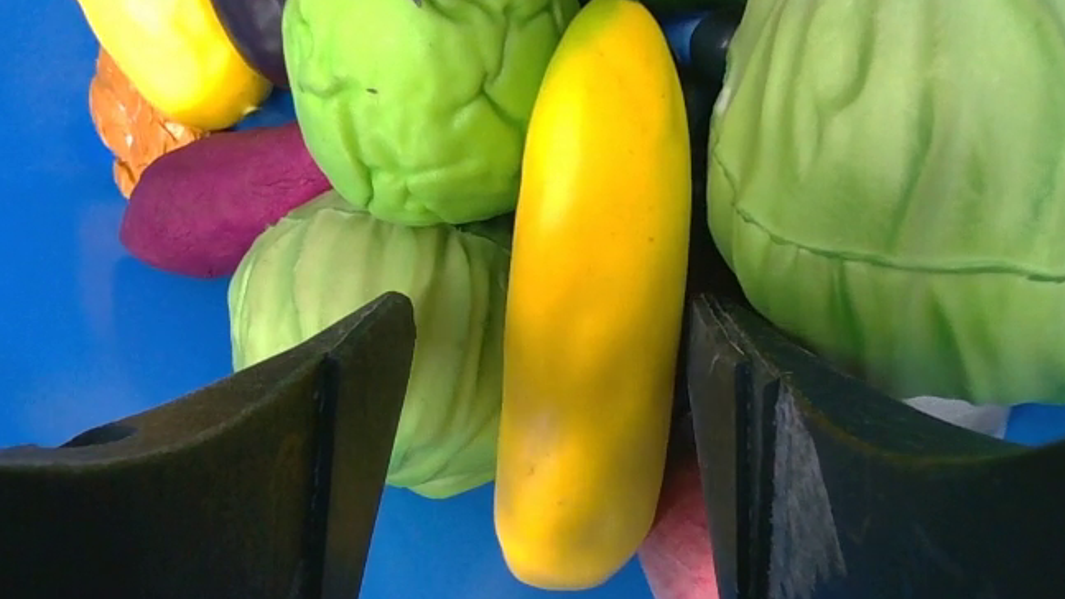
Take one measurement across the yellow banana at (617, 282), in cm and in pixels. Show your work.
Real size ≈ 3.2 cm
Edge pixels: (511, 272), (683, 289)
Apparent size = √((683 - 511)² + (289 - 272)²) = 173 px
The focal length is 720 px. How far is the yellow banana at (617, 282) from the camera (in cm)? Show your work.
Distance = focal length · real size / apparent size = 720 · 3.2 / 173 = 13.3 cm
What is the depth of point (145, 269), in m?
0.253
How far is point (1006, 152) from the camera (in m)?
0.092
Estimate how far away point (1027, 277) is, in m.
0.095
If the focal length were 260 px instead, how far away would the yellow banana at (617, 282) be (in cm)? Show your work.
Distance = focal length · real size / apparent size = 260 · 3.2 / 173 = 4.8 cm
